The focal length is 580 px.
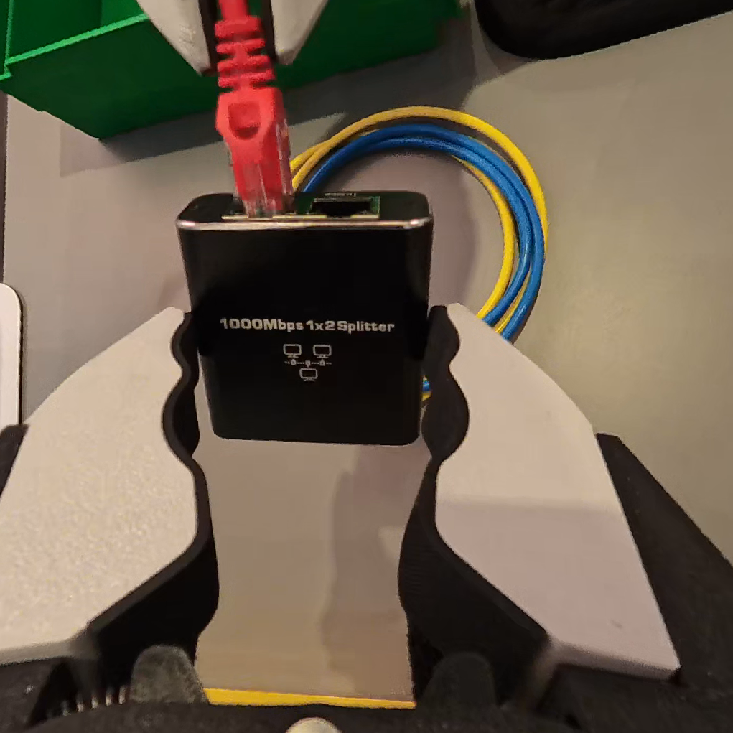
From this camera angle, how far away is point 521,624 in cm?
6.6

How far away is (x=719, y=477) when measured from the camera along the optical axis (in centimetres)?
28.7

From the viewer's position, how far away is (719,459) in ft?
0.943

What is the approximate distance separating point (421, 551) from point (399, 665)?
275mm

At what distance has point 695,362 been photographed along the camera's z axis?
296mm

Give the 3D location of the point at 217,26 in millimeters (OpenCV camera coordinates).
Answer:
(-28, -62, 102)

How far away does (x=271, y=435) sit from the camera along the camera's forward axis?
144 mm

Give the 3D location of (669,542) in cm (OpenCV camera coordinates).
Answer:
(3.8, 2.2, 7.8)

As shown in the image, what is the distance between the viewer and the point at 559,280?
319 millimetres

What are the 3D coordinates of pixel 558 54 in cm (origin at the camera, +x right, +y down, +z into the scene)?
(10.7, -17.6, 33.3)

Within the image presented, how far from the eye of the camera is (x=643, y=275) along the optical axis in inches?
12.11

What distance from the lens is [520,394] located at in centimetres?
10.2

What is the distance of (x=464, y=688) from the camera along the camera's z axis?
2.33 inches
